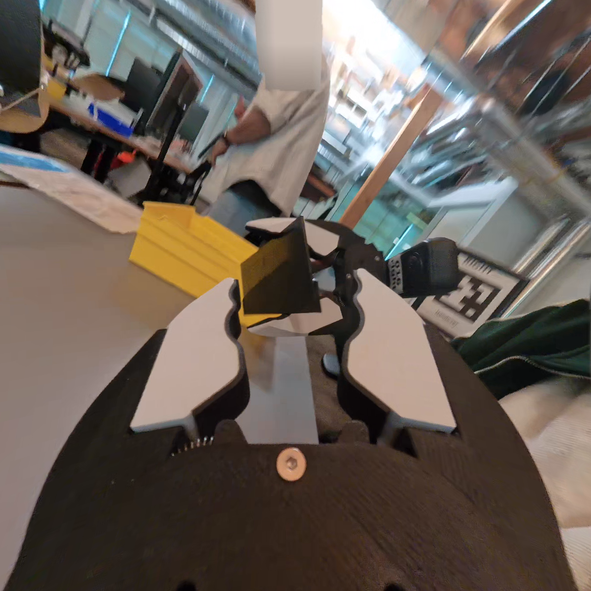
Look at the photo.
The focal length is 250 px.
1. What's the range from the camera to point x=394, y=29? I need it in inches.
Estimated at 77.8in.
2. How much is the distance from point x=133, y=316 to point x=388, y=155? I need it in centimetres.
~313.3cm
